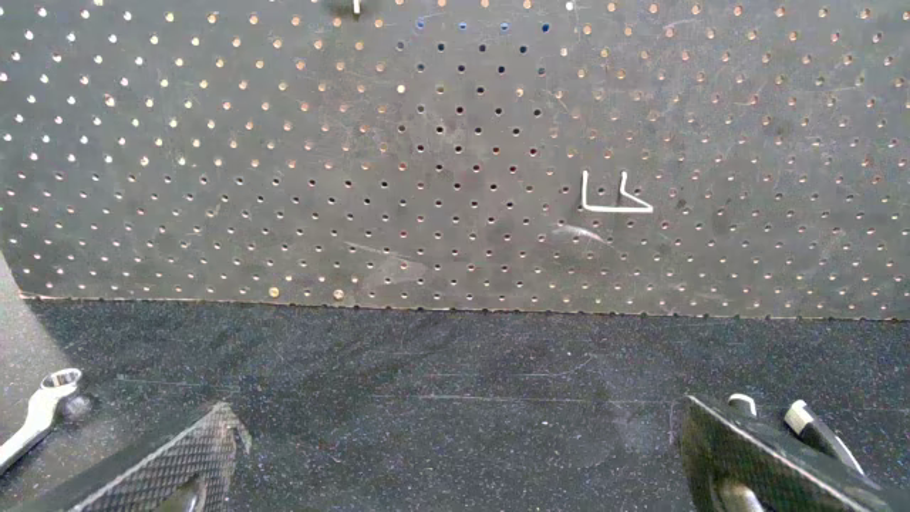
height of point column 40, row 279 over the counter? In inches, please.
0.7
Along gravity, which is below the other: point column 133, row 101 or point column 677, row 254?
point column 677, row 254
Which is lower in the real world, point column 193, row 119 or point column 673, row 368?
point column 673, row 368
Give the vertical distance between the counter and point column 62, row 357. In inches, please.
0.0
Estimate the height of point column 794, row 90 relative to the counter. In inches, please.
6.9
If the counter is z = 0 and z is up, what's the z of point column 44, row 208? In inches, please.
3.1
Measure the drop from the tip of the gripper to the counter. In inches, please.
5.9
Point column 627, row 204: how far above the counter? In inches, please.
3.8
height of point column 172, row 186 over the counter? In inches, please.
3.9
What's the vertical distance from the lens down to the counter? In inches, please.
9.0
